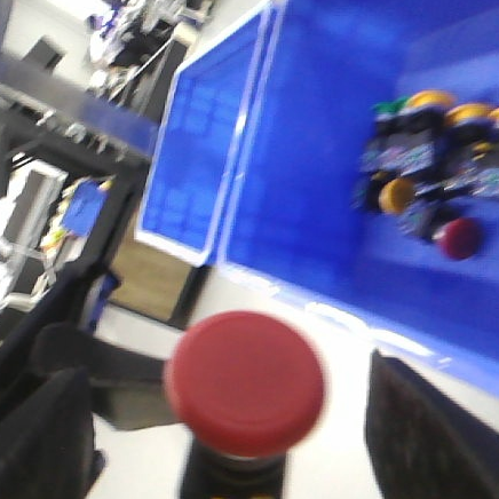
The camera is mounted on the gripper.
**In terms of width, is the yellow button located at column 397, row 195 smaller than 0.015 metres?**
No.

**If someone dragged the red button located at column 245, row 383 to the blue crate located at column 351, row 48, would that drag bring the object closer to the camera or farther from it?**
Farther.

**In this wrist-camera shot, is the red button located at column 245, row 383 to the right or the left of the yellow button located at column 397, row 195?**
Left.

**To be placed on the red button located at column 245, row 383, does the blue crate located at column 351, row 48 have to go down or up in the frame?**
Down.

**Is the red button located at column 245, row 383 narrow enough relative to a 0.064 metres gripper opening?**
Yes.

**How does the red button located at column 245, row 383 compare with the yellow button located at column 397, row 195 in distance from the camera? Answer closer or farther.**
Closer.

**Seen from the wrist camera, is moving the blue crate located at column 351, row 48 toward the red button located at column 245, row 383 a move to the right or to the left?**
Left.

